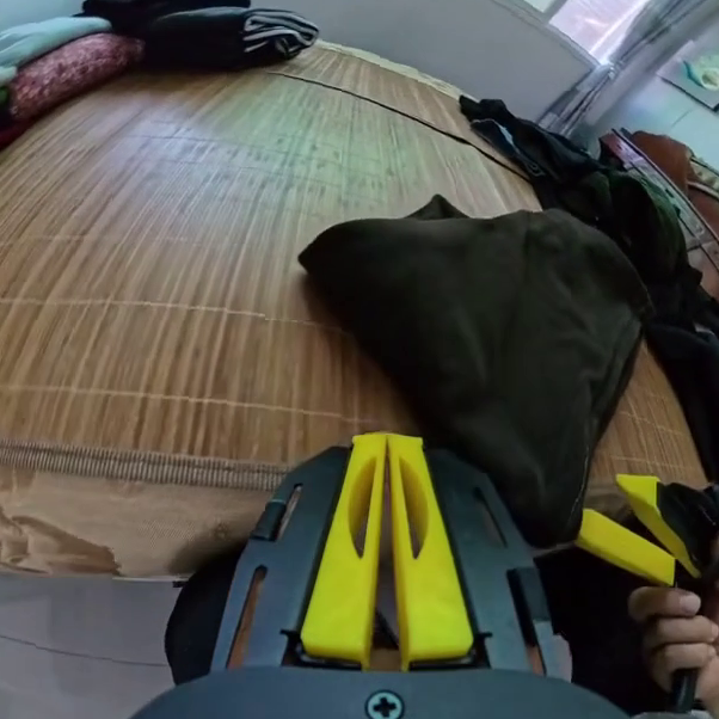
distance from camera to the spot at pixel (290, 182)? (Unit: inches)
Answer:
16.3in.
distance from camera to the spot at pixel (178, 522)? (Unit: inches)
Answer:
7.9in.
distance from camera to the spot at pixel (452, 352)? (Unit: inches)
Answer:
11.0in.
distance from camera to the spot at pixel (378, 421)? (Unit: inches)
Answer:
10.3in.
distance from camera to the spot at pixel (133, 489)? (Unit: inches)
Answer:
7.2in.
distance from camera to the spot at pixel (351, 228)? (Unit: inches)
Answer:
11.7in.
